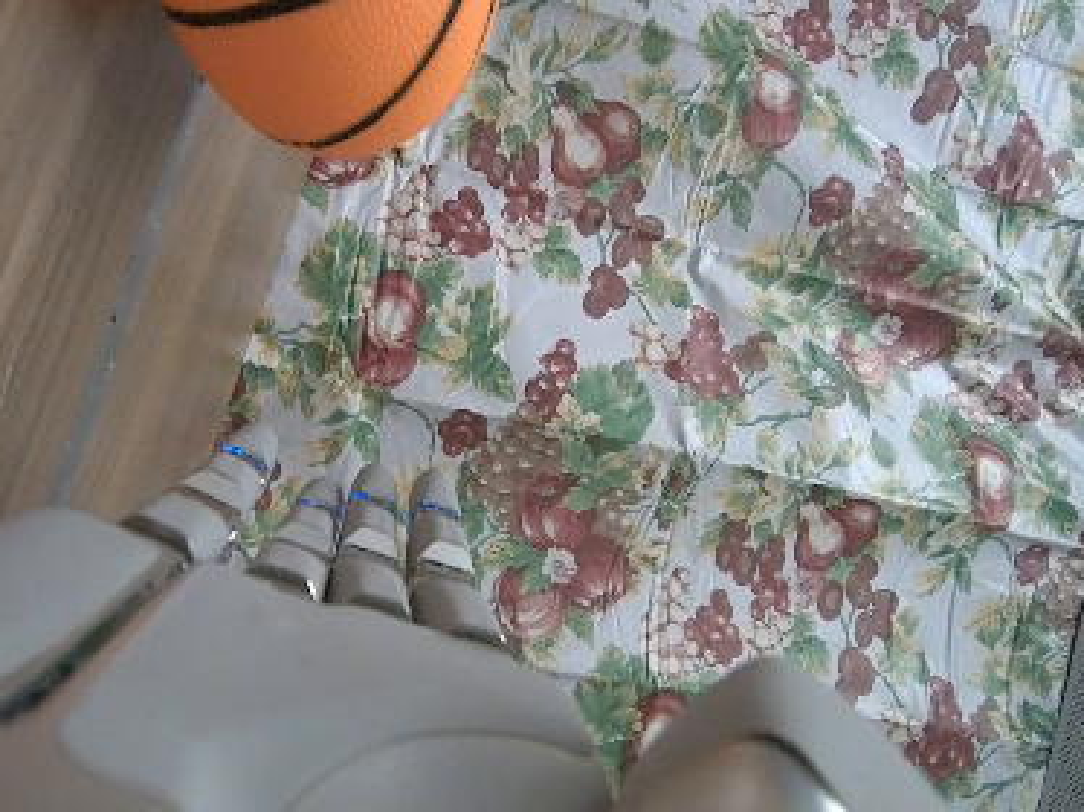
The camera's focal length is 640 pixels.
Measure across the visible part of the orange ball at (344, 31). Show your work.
Physical size ≈ 9.4 cm
Opposite edges: (175, 31), (488, 31)
Size in the image = 488 - 175 = 313 px
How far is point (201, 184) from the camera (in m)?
0.31
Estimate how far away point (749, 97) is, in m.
0.58
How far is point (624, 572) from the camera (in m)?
0.58
